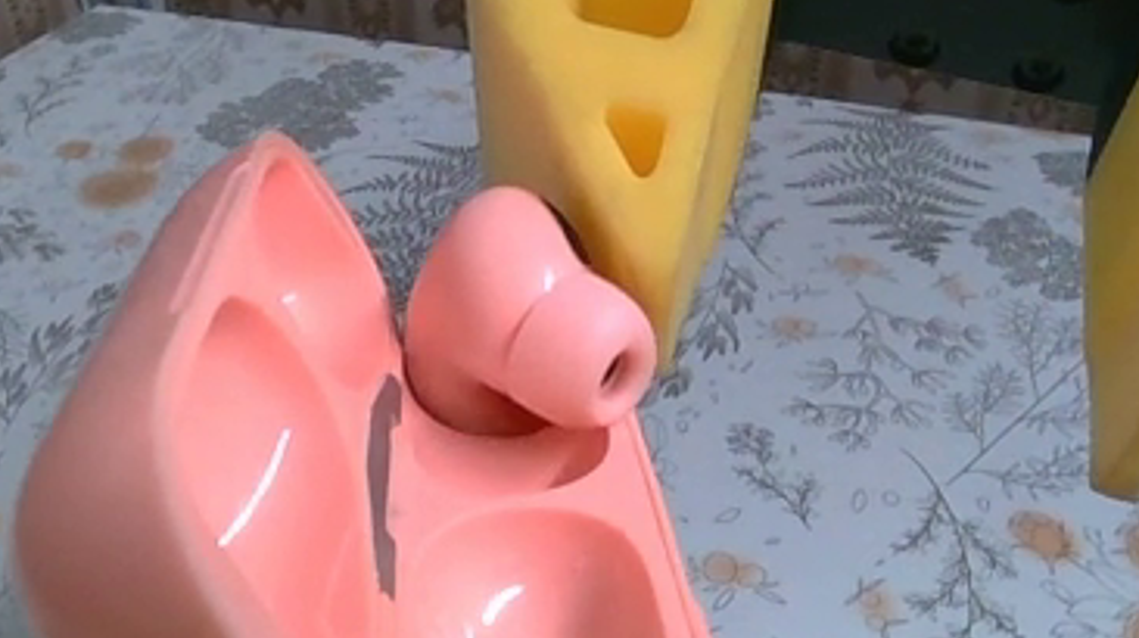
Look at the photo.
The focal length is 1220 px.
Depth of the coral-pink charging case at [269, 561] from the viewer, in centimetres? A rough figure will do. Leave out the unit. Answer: 6
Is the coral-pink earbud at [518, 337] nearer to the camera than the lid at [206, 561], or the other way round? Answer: lid
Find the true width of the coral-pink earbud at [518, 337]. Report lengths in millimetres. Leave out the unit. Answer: 15
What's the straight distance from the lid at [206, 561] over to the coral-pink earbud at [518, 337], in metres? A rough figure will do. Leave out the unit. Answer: 0.03
